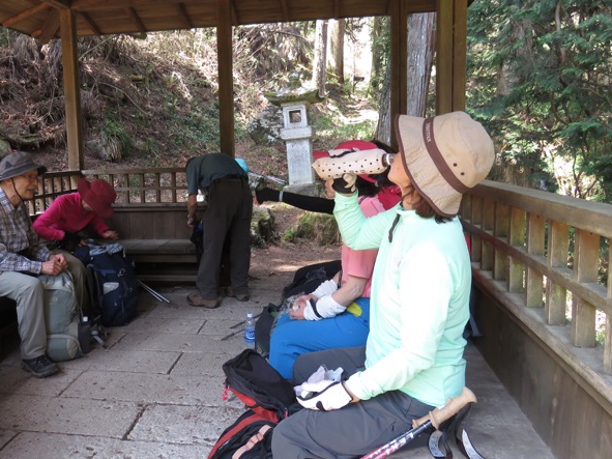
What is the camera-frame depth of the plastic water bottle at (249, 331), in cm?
362.9
